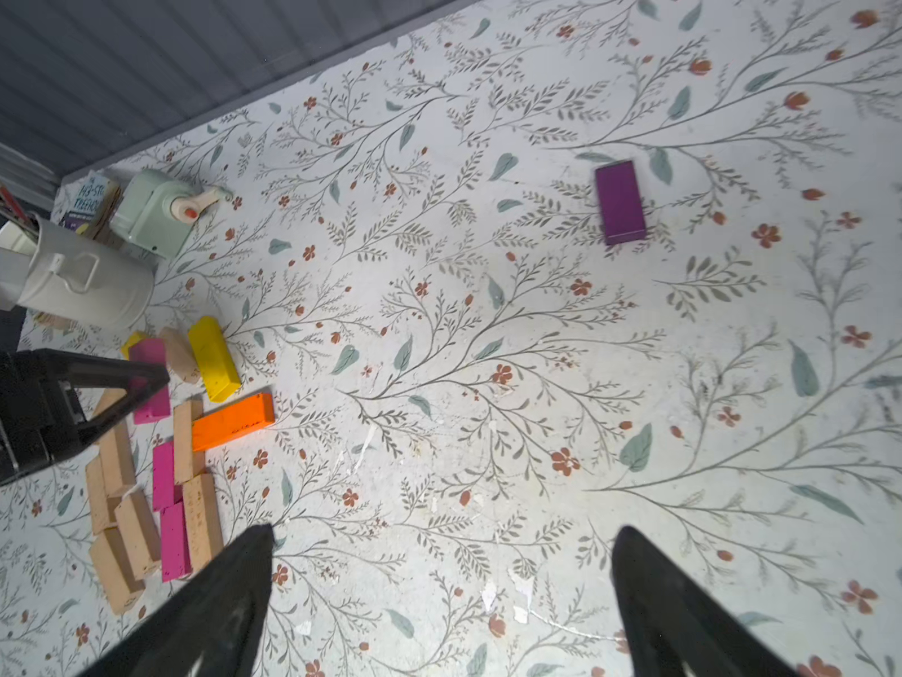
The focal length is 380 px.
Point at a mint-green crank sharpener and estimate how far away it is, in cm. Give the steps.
Pixel: (154, 214)
Endpoints: (150, 252), (183, 181)
Size in the image = √((183 − 150)² + (252 − 181)²) = 78 px
True size ≈ 9.0 cm
Depth = focal length × true size / size in the image = 380 × 9.0 / 78 = 43.8 cm
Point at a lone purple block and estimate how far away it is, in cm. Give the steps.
Pixel: (620, 203)
Endpoints: (612, 163), (626, 242)
Size in the image = √((626 − 612)² + (242 − 163)²) = 80 px
True size ≈ 6.4 cm
Depth = focal length × true size / size in the image = 380 × 6.4 / 80 = 30.4 cm
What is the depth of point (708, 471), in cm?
24.9
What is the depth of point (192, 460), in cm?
37.8
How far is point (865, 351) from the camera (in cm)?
23.8
